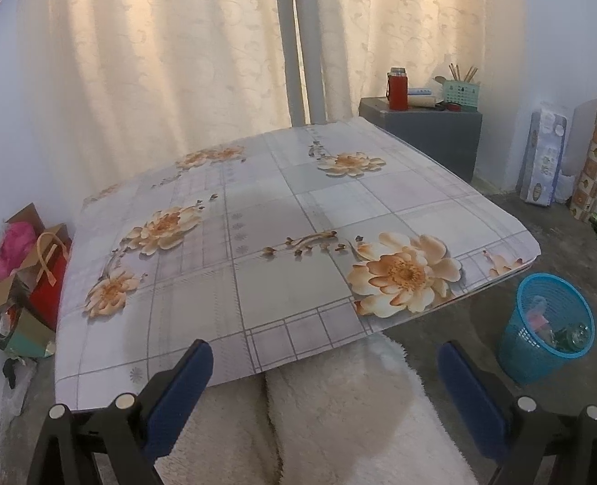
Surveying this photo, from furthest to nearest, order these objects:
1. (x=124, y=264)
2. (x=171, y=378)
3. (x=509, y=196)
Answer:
(x=509, y=196) → (x=124, y=264) → (x=171, y=378)

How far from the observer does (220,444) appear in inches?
6.36

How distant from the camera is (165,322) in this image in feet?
0.787

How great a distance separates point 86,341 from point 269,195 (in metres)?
0.303

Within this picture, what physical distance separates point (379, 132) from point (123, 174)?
111.6 cm

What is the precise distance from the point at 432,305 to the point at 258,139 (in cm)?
52.3

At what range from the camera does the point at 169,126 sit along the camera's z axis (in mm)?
1025

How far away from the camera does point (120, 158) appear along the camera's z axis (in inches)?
41.08

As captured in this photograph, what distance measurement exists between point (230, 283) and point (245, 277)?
1.6cm

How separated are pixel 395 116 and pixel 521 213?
0.745 m

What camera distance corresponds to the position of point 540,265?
2.474 ft

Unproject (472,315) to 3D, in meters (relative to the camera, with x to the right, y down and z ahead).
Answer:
(0.489, 0.199, 0.665)

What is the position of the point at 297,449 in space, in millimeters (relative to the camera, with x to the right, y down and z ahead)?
(-4, 149, 164)

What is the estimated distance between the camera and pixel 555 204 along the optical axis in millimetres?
1039

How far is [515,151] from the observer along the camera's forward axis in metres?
1.025

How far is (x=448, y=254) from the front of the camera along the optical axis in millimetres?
254

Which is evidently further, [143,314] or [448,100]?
[448,100]

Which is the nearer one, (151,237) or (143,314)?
(143,314)

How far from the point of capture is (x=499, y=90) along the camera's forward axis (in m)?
0.953

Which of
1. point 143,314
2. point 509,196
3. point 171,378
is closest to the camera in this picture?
point 171,378

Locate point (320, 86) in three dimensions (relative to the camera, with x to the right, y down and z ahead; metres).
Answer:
(0.078, -0.642, 1.025)

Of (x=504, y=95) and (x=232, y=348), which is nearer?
(x=232, y=348)

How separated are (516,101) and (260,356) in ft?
4.707
